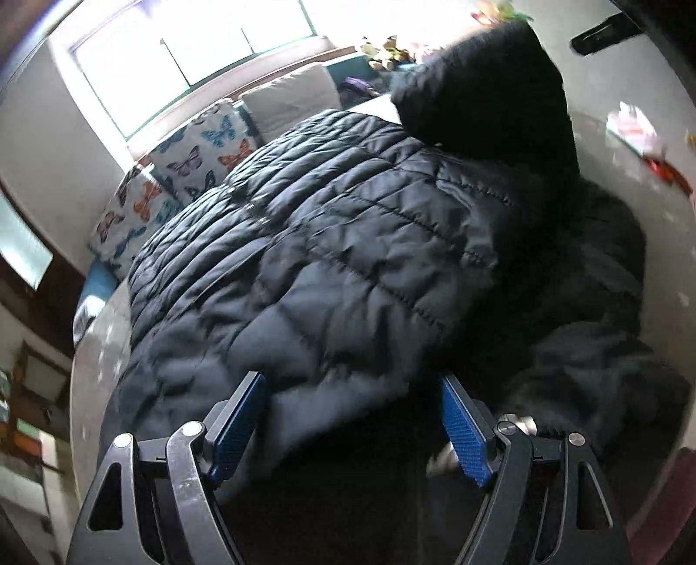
**Find how much deeper the point at <280, 131> is than the dark quilted jacket @ <330, 243> in this image. (in cm) Answer in a sentence.**
The point at <280, 131> is more remote from the camera than the dark quilted jacket @ <330, 243> by 127 centimeters.

**From the camera's point of view, is the point at <373, 221> or the point at <179, 129> farther away? Answer in a sentence.**
Ranking the point at <179, 129> and the point at <373, 221> by depth, the farther comes out as the point at <179, 129>.

**Does the point at <239, 318> sit beyond the 30 centimeters mark from the camera?**
No

**dist the dark quilted jacket @ <330, 243> to the point at <239, 318> in cm? Reply in plain English.**
Straight-line distance, the dark quilted jacket @ <330, 243> to the point at <239, 318>: 8 centimeters.

**Give the depth of the point at <311, 120> relative to the camera. (in cm) Answer in a sentence.**
The range from the camera to the point at <311, 120> is 38 centimeters.

**What's the length of the vector from the point at <450, 183> to the point at <238, 484> in cm? Answer in a sentence.**
The point at <238, 484> lies at a distance from the point at <450, 183> of about 25 centimeters.

**the point at <450, 183> further than 8 centimeters from cam**
Yes

**Distance of the point at <238, 484> from camera < 24 centimeters?**
Yes

